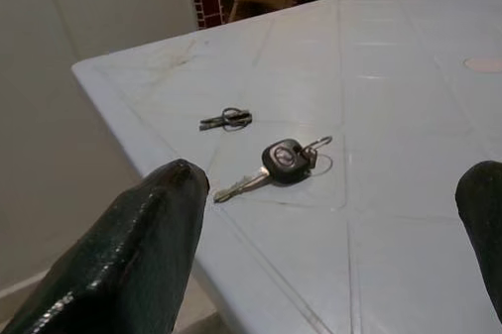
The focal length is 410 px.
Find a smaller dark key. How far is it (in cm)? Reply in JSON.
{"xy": [285, 161], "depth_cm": 30.8}
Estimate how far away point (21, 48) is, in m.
0.88
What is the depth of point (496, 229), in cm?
8.6
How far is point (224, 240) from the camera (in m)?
0.26
